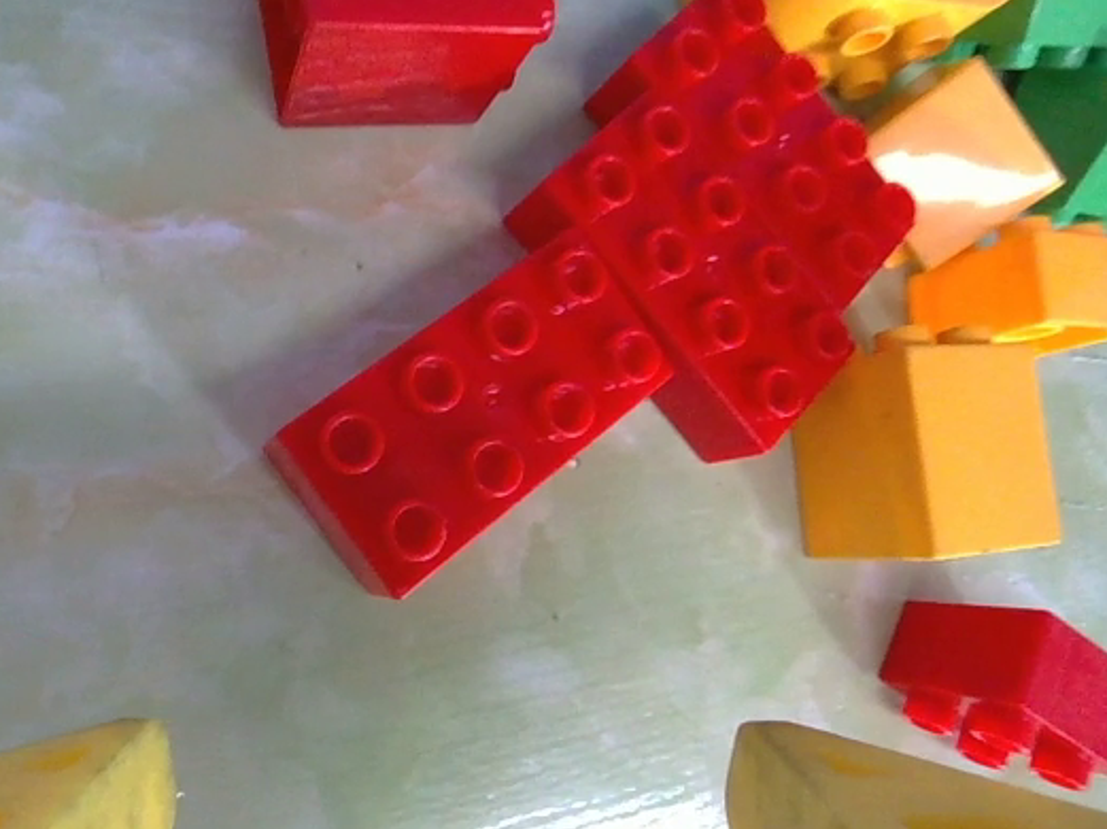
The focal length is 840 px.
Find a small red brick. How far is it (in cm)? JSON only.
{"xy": [1003, 685], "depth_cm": 15.2}
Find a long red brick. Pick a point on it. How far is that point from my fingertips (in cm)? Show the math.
Where the fingertips would meet: at (449, 711), depth ≈ 9.5 cm
Long red brick: at (472, 415), depth ≈ 13.2 cm
Ahead = object depth - fingertip depth = 13.2 - 9.5 = 3.7 cm
Right of the fingertips ≈ 0.4 cm
Down from the fingertips ≈ -3.5 cm
Straight-line distance = √(ahead² + right² + down²) = √(3.7² + 0.4² + (-3.5)²) = 5.1 cm
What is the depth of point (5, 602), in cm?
12.6
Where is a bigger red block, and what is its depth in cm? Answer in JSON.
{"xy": [727, 260], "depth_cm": 15.1}
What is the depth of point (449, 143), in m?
0.159
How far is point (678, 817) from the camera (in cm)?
15.8
